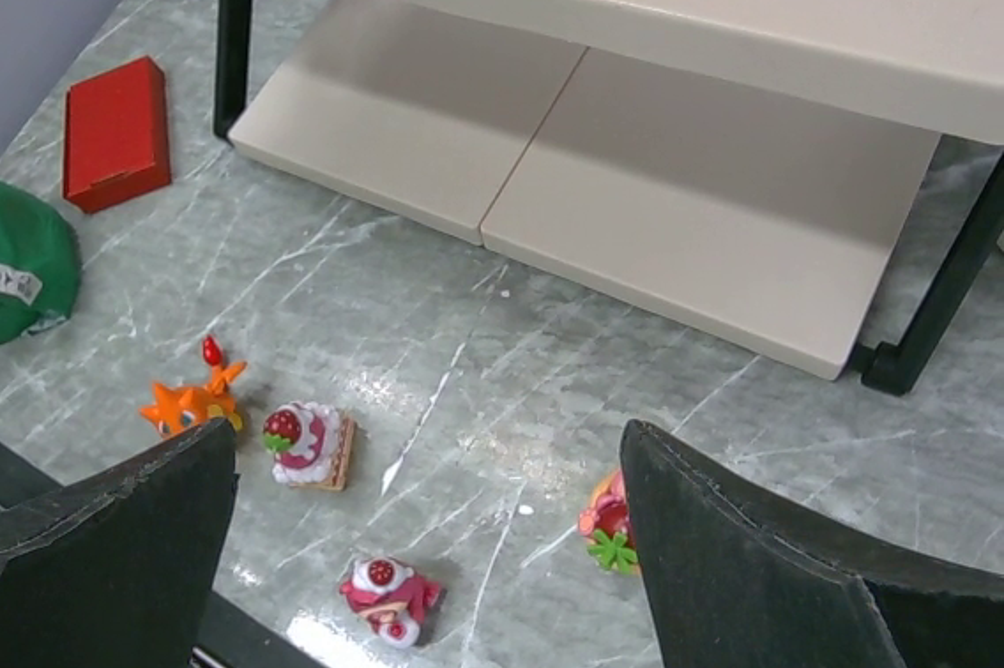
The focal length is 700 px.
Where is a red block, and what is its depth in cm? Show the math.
Position in the image: (117, 159)
Edges: (66, 138), (166, 132)
Span in the image = sqrt((166 - 66)**2 + (138 - 132)**2) = 100 px
True span ~ 8.8 cm
Distance = focal length * true span / span in the image = 700 * 8.8 / 100 = 61.6 cm
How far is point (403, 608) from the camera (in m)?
0.374
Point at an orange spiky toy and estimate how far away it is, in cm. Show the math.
Position in the image: (184, 407)
Edges: (162, 435), (246, 365)
Span in the image = sqrt((246 - 162)**2 + (435 - 365)**2) = 109 px
True span ~ 6.7 cm
Distance = focal length * true span / span in the image = 700 * 6.7 / 109 = 43.0 cm
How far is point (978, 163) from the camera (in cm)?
41.8
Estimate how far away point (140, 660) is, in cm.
10.5
